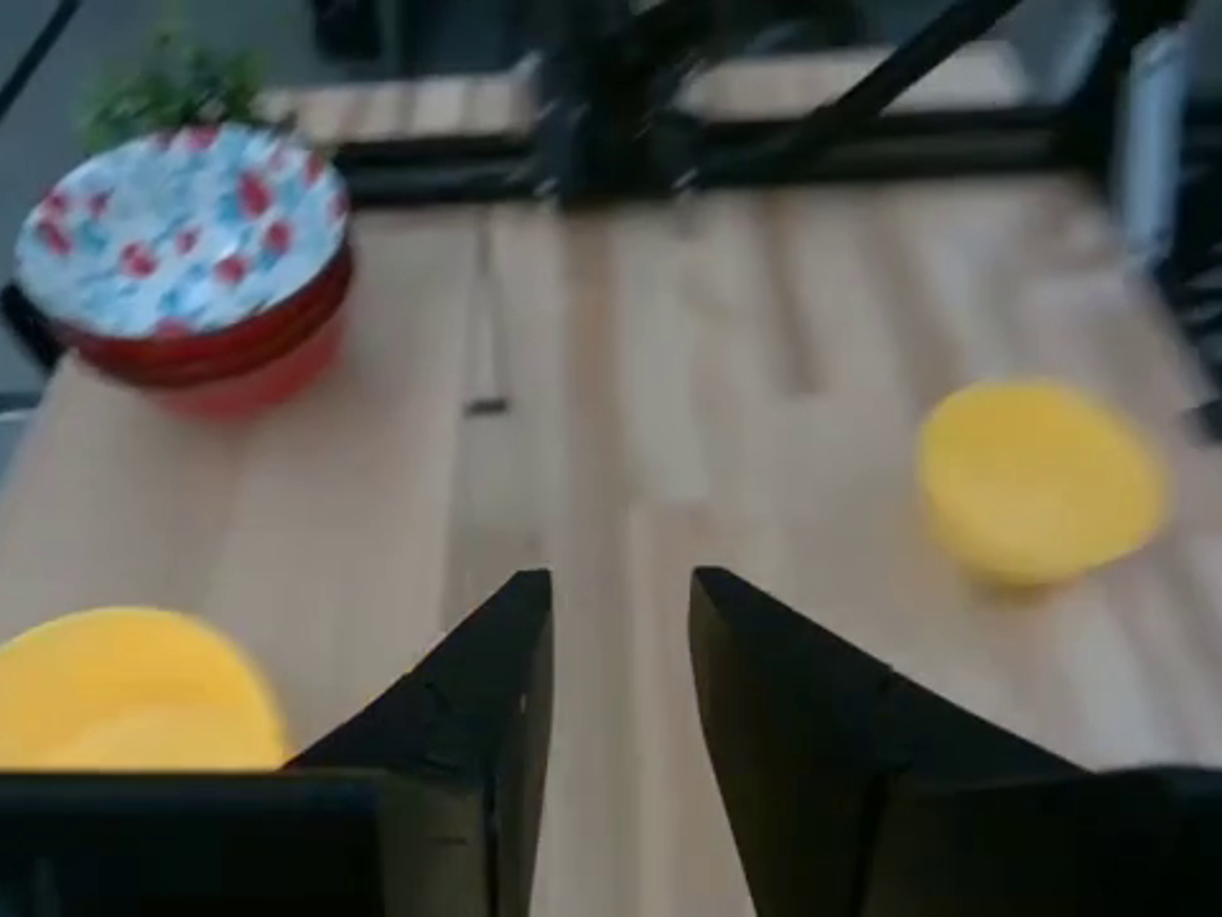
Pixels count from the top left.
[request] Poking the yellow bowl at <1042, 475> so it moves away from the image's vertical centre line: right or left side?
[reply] Left.
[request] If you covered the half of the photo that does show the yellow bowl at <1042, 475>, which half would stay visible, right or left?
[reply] Left.
